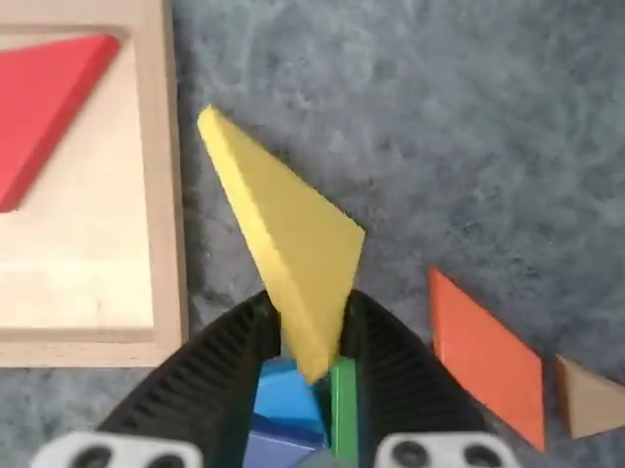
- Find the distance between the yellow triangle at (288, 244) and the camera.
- Looks like 12.4 centimetres.
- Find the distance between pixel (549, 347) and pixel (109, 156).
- About 16.8 centimetres apart.
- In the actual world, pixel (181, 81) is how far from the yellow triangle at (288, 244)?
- About 7.0 centimetres, straight-line.
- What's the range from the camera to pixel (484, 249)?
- Somewhere near 15.5 centimetres.
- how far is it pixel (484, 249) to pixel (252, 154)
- That's roughly 8.6 centimetres.
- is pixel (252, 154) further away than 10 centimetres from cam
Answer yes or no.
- Yes.
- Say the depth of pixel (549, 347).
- Somewhere near 15.9 centimetres.
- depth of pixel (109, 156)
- It's roughly 15.1 centimetres from the lens.
